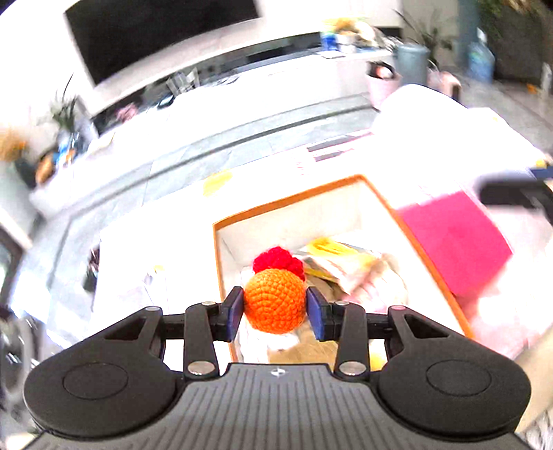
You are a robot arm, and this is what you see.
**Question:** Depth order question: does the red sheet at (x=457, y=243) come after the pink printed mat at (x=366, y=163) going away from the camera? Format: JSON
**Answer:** {"result": false}

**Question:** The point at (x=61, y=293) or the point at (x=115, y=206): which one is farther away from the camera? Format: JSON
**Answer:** {"result": "point at (x=115, y=206)"}

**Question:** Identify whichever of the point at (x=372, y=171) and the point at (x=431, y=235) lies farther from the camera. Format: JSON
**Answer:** {"result": "point at (x=372, y=171)"}

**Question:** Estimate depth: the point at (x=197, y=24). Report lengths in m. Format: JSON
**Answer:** {"result_m": 1.16}

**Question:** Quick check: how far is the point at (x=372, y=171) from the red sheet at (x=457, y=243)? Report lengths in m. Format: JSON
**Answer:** {"result_m": 0.29}

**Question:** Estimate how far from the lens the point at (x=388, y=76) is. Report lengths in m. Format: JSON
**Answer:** {"result_m": 1.19}

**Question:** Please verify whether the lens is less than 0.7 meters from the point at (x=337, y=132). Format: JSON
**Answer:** {"result": false}

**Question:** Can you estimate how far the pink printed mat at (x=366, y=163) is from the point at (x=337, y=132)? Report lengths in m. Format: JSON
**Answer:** {"result_m": 0.95}

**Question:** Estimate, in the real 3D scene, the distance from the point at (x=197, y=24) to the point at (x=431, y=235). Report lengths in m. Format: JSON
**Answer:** {"result_m": 1.71}

